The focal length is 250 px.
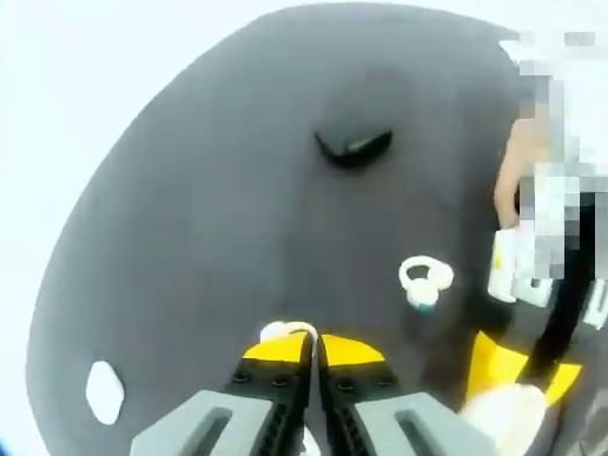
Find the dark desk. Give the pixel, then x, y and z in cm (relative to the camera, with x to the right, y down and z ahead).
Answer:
(225, 224), at (-5.7, -0.2, 17.5)

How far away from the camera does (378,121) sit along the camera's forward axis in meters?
0.171

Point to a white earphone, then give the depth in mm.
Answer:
(272, 331), 123 mm

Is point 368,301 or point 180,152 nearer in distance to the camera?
point 368,301

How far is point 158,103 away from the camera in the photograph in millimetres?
342

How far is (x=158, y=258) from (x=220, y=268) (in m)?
0.068

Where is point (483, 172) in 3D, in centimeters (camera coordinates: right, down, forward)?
(12.3, -3.7, 13.6)

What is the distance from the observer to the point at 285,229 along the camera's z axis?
159mm

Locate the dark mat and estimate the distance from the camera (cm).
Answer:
[202,236], 17.7 cm

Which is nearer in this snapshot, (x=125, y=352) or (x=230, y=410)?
(x=230, y=410)

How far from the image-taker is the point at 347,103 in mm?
198

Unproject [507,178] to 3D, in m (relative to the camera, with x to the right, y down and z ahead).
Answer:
(0.108, -0.026, 0.098)

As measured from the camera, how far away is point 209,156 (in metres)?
0.217

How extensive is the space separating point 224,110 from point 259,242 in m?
0.177

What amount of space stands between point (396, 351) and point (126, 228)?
262mm

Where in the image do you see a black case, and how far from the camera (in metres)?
(351, 144), 0.160 metres

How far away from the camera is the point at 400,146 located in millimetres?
163

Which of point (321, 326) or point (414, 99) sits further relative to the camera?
point (414, 99)

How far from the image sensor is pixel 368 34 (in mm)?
259

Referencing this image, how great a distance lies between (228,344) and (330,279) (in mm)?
75

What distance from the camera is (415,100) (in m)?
0.179
